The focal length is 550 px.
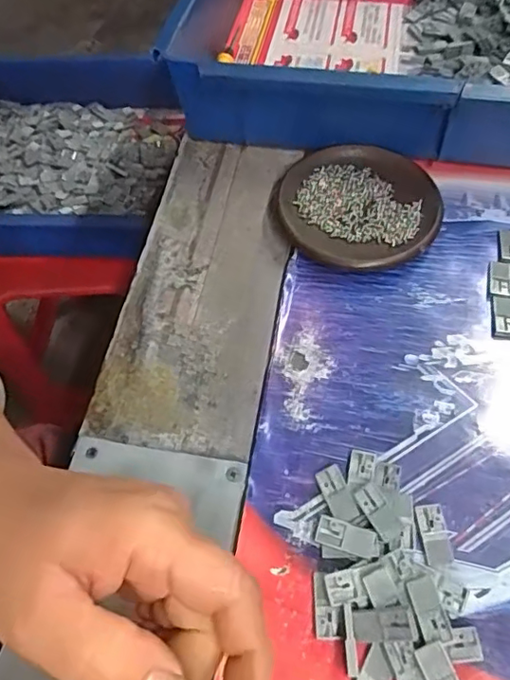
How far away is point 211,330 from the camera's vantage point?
0.351 m

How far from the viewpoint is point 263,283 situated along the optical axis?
366mm

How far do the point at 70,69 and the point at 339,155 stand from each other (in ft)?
1.694

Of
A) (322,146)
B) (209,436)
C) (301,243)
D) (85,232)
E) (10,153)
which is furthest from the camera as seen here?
(10,153)

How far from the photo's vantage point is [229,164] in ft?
1.402

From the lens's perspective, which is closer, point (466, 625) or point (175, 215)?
point (466, 625)

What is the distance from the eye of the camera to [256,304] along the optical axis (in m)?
0.358

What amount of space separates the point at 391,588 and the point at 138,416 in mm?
164

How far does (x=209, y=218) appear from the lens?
0.401 m

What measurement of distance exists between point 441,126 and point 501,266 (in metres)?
0.106

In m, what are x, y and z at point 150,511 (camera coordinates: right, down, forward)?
(-0.035, 0.058, 0.194)

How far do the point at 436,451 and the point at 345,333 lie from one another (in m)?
0.088

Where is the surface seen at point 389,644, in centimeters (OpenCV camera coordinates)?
(6.0, 13.5, 25.1)

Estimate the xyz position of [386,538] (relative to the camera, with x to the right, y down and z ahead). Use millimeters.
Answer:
(65, 97, 275)

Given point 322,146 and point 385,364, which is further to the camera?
point 322,146

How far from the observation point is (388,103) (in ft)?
1.146

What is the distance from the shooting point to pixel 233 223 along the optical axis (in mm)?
396

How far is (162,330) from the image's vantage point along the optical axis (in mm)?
355

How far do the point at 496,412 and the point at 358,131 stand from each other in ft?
0.699

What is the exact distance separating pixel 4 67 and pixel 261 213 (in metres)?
0.547

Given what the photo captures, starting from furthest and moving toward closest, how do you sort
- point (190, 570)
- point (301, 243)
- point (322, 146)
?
point (322, 146) > point (301, 243) > point (190, 570)

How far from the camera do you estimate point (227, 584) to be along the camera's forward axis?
7.36 inches

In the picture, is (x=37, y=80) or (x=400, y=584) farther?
(x=37, y=80)
